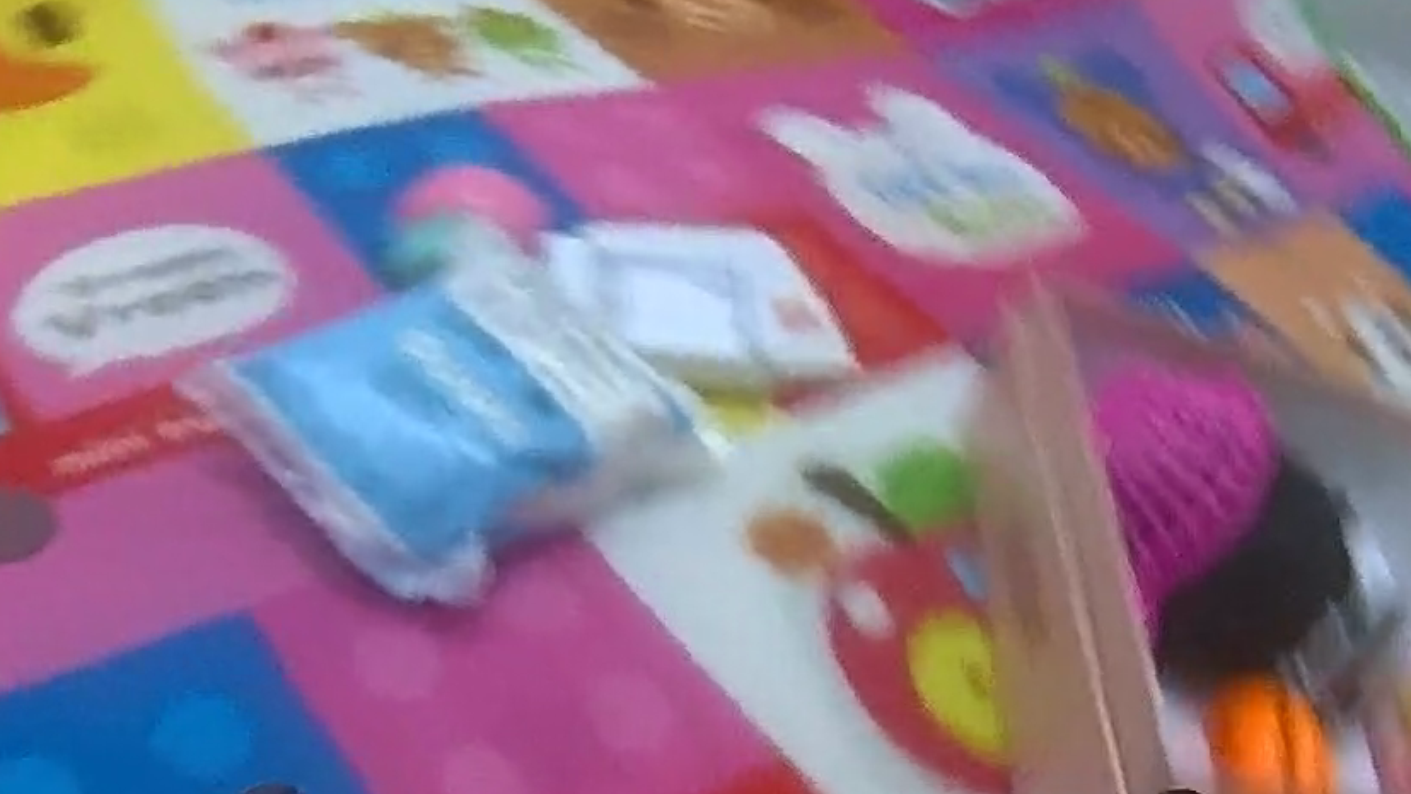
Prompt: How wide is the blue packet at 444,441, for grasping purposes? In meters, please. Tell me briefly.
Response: Measured across, the blue packet at 444,441 comes to 0.070 meters.

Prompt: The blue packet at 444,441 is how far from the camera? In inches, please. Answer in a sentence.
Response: Seen from the camera, the blue packet at 444,441 lies at a depth of 12.0 inches.

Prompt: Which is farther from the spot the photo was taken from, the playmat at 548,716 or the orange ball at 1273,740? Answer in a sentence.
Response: From the camera's viewpoint, the farther of the playmat at 548,716 and the orange ball at 1273,740 is the orange ball.

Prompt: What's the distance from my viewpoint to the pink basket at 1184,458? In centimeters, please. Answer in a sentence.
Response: Seen from the camera, the pink basket at 1184,458 lies at a depth of 36.0 centimeters.

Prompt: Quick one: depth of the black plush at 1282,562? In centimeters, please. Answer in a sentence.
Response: Looking through the camera, the black plush at 1282,562 is about 34.7 centimeters away.

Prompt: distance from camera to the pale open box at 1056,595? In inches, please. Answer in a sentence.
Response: In camera coordinates, the pale open box at 1056,595 has a depth of 12.7 inches.

